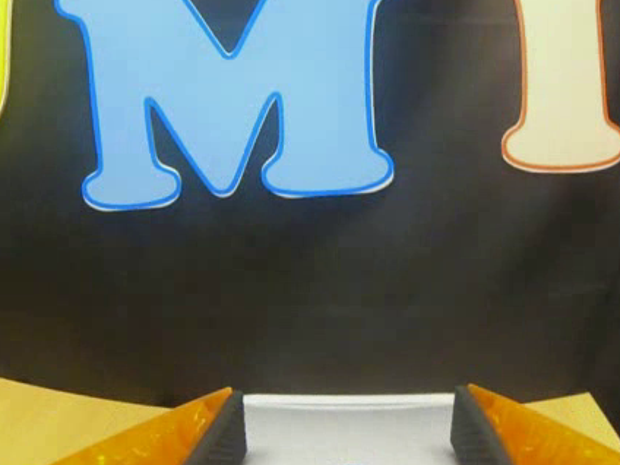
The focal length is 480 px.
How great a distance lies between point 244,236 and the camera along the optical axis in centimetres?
49.0

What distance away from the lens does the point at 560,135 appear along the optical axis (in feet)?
1.46

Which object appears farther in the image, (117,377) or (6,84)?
(117,377)

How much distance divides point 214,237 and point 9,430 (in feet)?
1.52

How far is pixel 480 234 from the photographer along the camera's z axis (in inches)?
19.17

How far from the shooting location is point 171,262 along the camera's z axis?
1.649ft

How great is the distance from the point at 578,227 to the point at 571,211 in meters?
0.03

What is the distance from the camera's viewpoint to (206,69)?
0.43 meters

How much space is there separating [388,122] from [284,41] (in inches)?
5.41

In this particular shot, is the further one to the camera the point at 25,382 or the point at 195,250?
the point at 25,382

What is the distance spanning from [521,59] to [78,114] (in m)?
0.48

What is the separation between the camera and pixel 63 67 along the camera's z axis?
42.7 cm

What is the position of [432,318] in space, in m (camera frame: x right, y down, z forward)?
(0.140, 0.115, 0.524)

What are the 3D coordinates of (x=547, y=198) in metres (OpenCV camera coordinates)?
(0.263, -0.040, 0.471)

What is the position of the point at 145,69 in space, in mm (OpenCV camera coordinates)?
(-170, -184, 428)

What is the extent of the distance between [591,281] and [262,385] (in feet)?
1.44

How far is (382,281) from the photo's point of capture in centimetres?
50.7

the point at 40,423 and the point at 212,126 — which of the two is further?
the point at 40,423

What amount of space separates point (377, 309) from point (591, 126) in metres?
0.34

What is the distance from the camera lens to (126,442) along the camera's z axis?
112 millimetres

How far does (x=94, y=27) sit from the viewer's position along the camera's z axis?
411 mm
